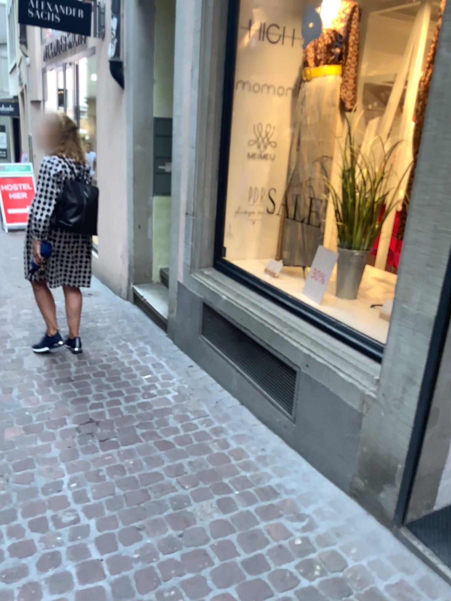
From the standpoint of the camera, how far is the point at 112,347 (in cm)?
368

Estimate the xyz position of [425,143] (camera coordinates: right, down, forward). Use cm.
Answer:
(65, -49, 159)

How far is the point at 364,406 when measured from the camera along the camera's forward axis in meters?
1.97

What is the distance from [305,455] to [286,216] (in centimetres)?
152

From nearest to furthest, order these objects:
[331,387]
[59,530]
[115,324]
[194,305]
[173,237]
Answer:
[59,530] < [331,387] < [194,305] < [173,237] < [115,324]

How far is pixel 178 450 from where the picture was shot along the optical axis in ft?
7.91

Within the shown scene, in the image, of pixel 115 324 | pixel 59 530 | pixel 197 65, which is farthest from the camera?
pixel 115 324

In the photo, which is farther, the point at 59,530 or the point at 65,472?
the point at 65,472

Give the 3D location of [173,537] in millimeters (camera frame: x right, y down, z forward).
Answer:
(-190, 911, 1839)

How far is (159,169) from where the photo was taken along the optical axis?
4566 mm

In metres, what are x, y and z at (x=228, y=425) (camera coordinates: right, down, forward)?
(0.02, 0.71, 2.66)

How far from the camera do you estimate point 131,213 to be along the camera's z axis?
15.1ft

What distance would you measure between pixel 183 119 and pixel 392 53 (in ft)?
6.26

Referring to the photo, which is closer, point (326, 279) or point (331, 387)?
point (331, 387)

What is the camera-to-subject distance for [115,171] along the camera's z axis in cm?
478

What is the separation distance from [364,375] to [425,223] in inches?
27.4

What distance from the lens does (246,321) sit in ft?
9.14

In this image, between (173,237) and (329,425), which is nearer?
(329,425)

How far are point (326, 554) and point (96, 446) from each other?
1210 mm

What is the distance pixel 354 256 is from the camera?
2.74 metres

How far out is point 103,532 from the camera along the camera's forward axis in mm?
1861

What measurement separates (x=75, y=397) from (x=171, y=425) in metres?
0.66

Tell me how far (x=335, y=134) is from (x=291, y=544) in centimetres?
207
